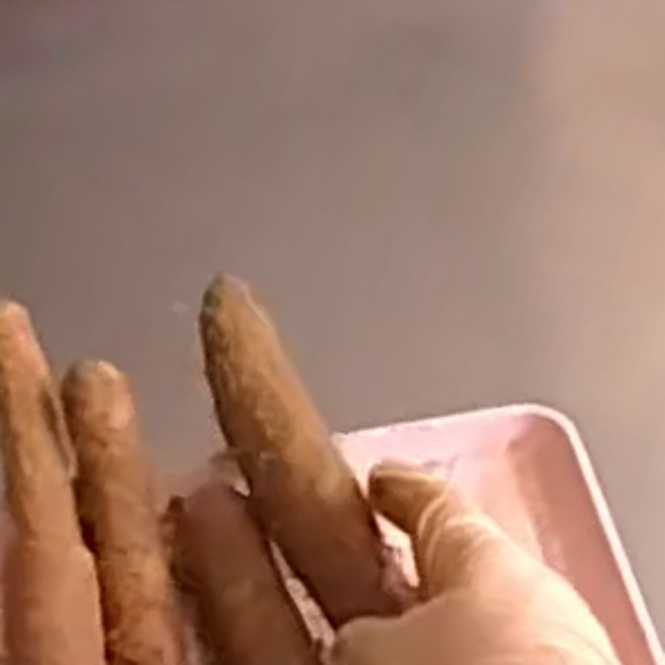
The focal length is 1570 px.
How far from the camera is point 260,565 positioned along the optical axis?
1.715 feet

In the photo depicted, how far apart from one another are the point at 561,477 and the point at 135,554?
0.528 feet

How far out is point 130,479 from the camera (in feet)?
1.847

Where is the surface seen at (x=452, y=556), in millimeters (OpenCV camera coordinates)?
(34, 63, 437)

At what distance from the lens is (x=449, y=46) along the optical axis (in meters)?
1.217

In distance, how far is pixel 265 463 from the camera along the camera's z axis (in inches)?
21.16

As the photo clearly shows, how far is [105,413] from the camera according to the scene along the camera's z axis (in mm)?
574

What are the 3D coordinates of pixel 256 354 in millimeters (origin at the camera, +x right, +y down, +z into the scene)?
(-28, 8, 583)

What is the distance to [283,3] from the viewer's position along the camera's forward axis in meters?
1.131

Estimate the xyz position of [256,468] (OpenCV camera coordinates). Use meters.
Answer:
(-0.026, 0.047, 0.542)

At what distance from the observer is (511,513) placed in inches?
22.72

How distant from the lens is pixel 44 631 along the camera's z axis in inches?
18.39

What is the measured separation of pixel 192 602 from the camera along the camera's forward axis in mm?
544
